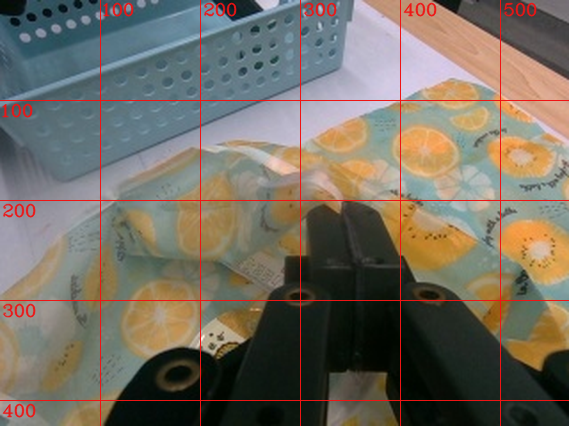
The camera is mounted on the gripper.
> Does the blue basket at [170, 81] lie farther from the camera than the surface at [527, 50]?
No.
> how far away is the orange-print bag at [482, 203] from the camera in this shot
10.5 inches.
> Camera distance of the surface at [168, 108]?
12.0 inches.
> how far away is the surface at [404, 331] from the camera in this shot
2.7 inches.
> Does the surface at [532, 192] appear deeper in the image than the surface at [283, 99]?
No.
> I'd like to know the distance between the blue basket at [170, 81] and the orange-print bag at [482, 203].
9.6 inches.
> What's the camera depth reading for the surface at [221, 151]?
8.4 inches.
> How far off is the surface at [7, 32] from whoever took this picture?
15.3 inches.
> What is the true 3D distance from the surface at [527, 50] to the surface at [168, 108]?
62.3 inches.
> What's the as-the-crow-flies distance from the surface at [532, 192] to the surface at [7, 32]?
19.2 inches.
